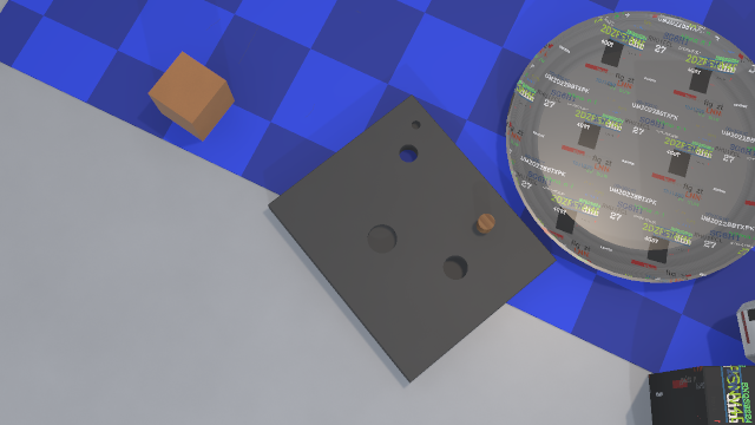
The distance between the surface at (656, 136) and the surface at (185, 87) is 0.309 m.
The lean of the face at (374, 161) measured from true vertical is 90°.
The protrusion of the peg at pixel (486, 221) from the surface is 0.010 m.
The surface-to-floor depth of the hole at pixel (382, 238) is 0.005 m.
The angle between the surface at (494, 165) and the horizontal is 0°.
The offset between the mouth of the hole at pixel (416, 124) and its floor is 0.005 m.
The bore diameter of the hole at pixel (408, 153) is 0.012 m.
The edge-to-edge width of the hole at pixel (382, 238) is 0.019 m.
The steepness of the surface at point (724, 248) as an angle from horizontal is 29°.
